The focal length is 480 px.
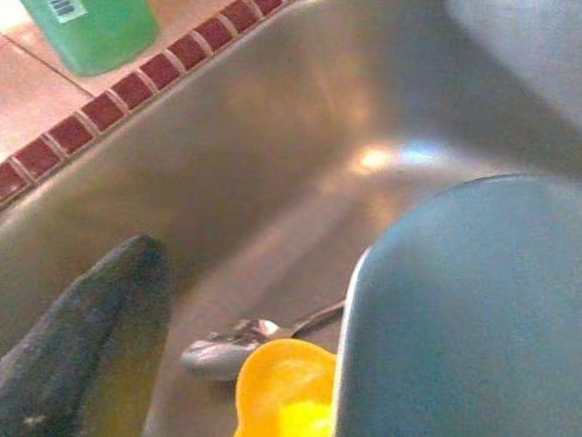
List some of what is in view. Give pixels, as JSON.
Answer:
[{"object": "bowl", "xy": [509, 358]}]

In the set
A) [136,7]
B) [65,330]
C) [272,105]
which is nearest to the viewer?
[65,330]

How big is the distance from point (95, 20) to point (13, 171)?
87 mm

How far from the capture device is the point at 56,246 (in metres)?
0.241

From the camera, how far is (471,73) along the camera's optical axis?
0.280 metres

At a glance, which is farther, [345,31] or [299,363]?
[345,31]

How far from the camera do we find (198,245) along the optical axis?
0.302 m

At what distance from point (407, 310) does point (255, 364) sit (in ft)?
0.552

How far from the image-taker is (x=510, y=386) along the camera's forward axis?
0.219 feet

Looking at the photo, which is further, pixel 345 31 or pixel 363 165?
pixel 363 165

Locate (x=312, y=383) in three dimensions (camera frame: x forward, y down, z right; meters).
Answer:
(0.223, 0.077, 0.010)

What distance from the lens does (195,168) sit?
0.922 ft

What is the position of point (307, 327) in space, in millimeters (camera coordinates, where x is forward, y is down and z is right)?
(296, 68, 10)

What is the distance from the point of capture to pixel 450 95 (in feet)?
0.973

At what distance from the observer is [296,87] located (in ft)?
0.984

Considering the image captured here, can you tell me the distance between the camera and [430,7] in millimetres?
270

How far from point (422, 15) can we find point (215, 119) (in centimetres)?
13.1

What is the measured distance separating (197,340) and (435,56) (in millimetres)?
225
